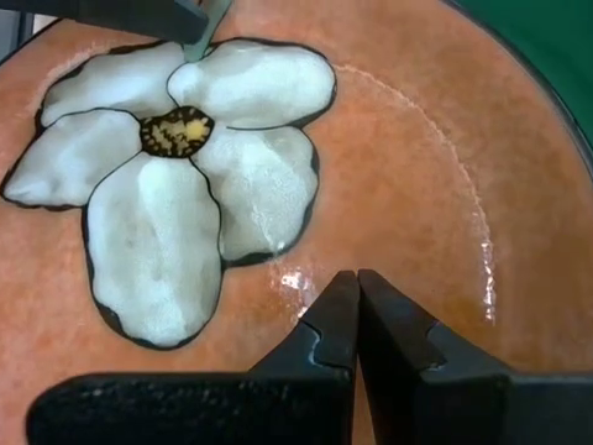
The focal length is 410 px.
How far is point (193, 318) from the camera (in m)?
0.122
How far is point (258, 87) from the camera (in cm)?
13.9
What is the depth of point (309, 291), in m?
0.118
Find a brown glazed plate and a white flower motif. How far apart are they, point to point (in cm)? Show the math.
Brown glazed plate: pixel (168, 189), depth ≈ 13.5 cm
White flower motif: pixel (172, 148), depth ≈ 14.0 cm
Difference across the image ≈ 1.5 cm
Depth difference = 14.0 - 13.5 = 0.5 cm
Distance = √(difference across the image² + depth difference²) = √(1.5² + 0.5²) = 1.6 cm
